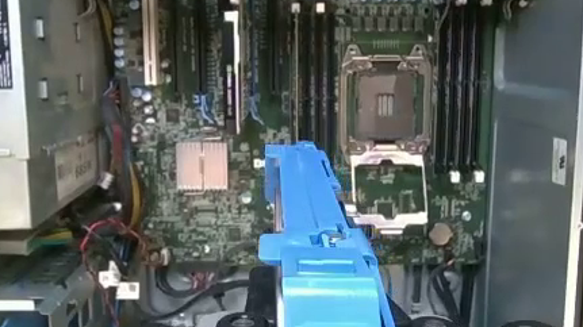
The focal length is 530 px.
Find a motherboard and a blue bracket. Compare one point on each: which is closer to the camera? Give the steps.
Motherboard: pixel (338, 38), depth ≈ 44.5 cm
Blue bracket: pixel (338, 316), depth ≈ 9.9 cm
Comparison: 9.9 < 44.5
Closer to the camera: blue bracket
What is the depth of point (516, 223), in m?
0.412
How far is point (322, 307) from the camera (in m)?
0.100
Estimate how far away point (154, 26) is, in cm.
43.1
